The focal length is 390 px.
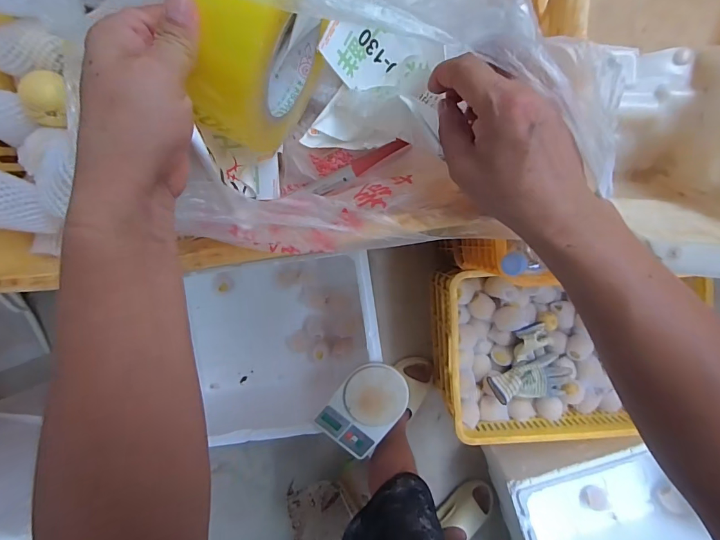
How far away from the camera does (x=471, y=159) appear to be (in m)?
0.25

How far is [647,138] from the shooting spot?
2.025ft

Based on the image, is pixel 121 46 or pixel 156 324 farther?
pixel 156 324

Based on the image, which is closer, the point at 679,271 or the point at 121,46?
the point at 121,46

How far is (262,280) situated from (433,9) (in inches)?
41.02

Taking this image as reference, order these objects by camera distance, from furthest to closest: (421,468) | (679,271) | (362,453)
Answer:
(421,468), (362,453), (679,271)

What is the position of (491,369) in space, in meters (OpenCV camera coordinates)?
(0.352, 0.267, 1.048)

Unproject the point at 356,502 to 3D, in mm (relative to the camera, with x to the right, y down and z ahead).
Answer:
(-11, 625, 1048)

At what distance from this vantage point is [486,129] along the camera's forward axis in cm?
23.2

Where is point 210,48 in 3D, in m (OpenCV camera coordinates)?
(-0.088, -0.130, 0.232)

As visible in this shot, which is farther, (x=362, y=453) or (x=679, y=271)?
(x=362, y=453)

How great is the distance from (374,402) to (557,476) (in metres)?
0.50

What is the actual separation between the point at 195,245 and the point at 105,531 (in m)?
0.22

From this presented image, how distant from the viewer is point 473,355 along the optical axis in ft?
3.36

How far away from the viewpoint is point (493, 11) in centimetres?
25.0

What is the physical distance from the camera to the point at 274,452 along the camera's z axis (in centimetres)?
127.7

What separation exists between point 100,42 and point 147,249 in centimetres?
10.9

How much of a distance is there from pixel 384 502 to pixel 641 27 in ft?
2.90

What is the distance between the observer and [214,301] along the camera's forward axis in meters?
1.19

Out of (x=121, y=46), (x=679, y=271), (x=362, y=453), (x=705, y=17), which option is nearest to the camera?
(x=121, y=46)

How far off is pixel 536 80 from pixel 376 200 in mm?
130

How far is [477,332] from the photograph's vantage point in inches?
40.03

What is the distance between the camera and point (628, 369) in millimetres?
252
